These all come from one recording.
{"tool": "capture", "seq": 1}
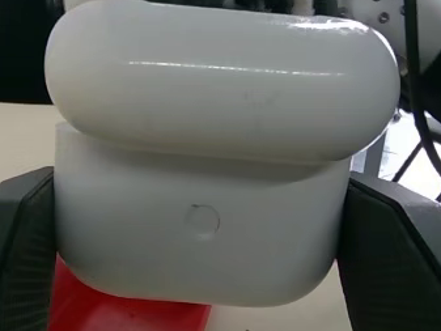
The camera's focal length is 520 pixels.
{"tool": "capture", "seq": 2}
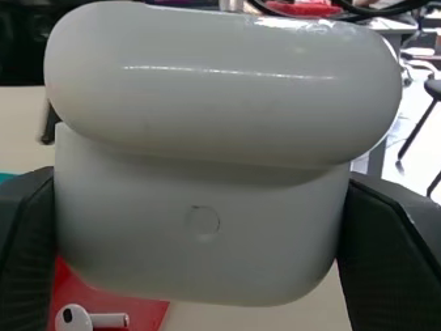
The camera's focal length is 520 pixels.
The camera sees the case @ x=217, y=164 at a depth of 83 millimeters.
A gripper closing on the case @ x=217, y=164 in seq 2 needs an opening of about 49 millimeters.
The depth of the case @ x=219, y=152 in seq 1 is 80 millimeters.
